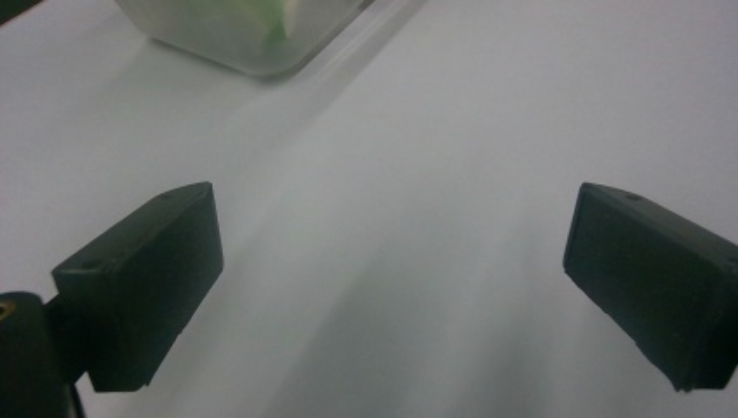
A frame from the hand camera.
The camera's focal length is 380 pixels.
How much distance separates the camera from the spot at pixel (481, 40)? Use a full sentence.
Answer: The distance between the lens and the spot at pixel (481, 40) is 196 millimetres.
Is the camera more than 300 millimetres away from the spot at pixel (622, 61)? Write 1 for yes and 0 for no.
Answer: 0
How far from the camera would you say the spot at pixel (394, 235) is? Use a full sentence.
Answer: The z-distance from the camera to the spot at pixel (394, 235) is 139 millimetres.
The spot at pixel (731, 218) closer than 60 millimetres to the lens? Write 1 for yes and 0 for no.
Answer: 0
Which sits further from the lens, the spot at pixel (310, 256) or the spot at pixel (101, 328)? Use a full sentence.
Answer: In terms of distance to the camera, between the spot at pixel (101, 328) and the spot at pixel (310, 256) the larger belongs to the spot at pixel (310, 256).
